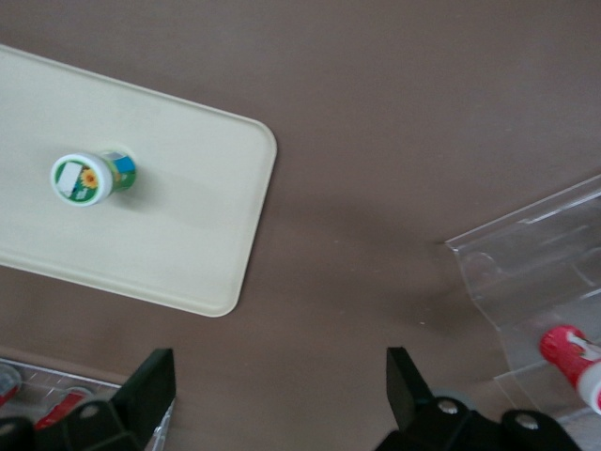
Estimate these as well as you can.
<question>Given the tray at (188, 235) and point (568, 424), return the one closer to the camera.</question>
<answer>The tray at (188, 235).</answer>
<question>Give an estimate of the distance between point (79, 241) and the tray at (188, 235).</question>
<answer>About 14.5 centimeters.</answer>
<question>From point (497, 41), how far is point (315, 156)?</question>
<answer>About 24.7 centimeters.</answer>
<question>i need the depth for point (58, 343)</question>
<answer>About 51.5 centimeters.</answer>
